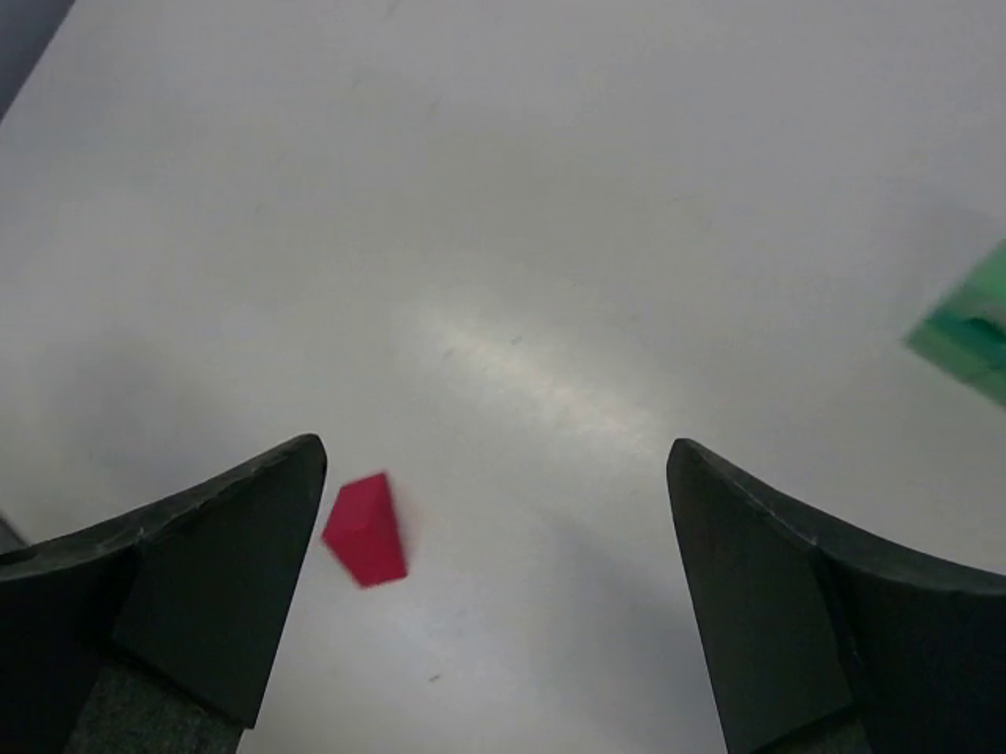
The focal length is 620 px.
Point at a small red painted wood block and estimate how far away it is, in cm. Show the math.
Position in the image: (362, 530)
Opposite edges: (350, 485), (371, 584)
Size in the image = sqrt((371 - 350)^2 + (584 - 485)^2) = 101 px
Actual size ≈ 5.4 cm
Depth = focal length * actual size / size in the image = 620 * 5.4 / 101 = 33.1 cm
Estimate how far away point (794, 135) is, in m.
0.310
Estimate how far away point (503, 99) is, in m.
0.365
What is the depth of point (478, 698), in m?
0.302
